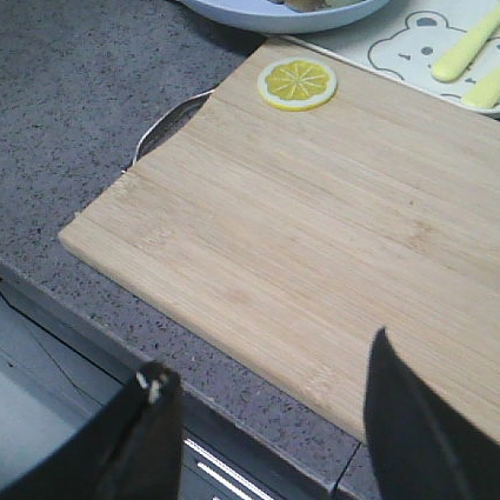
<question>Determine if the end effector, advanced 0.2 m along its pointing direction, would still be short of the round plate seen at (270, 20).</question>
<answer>yes</answer>
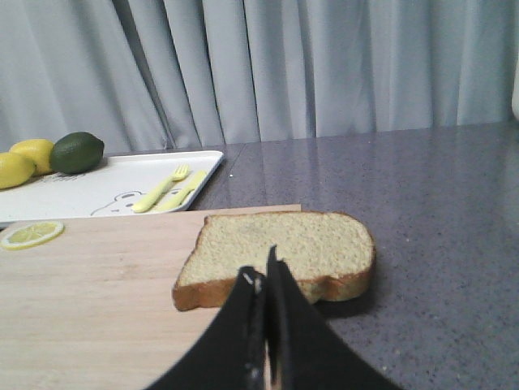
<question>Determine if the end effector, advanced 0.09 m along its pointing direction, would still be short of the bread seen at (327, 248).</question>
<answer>yes</answer>
